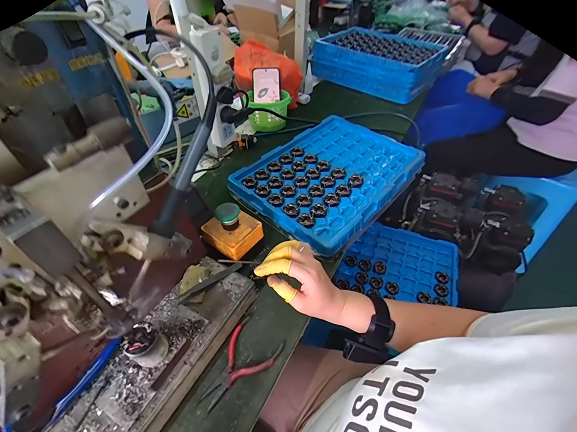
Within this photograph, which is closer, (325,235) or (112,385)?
(112,385)

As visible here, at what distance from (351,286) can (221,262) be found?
0.389 metres

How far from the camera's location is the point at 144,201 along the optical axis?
25.3 centimetres

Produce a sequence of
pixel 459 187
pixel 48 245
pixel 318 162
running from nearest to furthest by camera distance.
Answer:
pixel 48 245
pixel 318 162
pixel 459 187

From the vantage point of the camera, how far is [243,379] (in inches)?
14.88

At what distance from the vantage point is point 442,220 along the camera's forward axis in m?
0.846

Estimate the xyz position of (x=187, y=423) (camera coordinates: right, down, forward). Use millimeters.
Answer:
(-122, 250, 341)

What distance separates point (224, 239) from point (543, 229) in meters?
1.513

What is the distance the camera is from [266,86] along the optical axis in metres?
0.777

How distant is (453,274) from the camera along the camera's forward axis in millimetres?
725

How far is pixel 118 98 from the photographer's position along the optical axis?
25.9cm

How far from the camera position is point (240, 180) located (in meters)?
0.594

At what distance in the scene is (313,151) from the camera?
68.4 centimetres

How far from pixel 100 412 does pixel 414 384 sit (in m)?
0.326

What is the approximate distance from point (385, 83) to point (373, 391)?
2.819 ft

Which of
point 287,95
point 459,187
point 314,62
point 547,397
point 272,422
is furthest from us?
point 314,62

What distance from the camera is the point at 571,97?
0.904 meters

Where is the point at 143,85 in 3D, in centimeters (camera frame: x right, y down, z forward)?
(-42.9, -38.8, 84.1)

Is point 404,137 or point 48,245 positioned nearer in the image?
point 48,245

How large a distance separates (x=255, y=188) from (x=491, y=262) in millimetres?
777

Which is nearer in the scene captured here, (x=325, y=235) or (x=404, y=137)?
(x=325, y=235)

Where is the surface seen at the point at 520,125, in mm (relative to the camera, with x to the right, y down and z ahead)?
(846, -332, 1036)

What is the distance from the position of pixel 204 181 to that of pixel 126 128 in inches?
17.14
